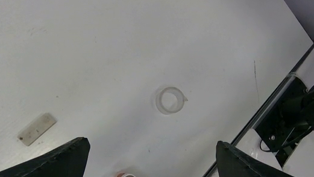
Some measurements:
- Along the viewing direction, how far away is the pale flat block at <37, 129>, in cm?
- 36 centimeters
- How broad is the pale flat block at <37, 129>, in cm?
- 3 centimeters
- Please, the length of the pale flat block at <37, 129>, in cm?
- 6 centimeters
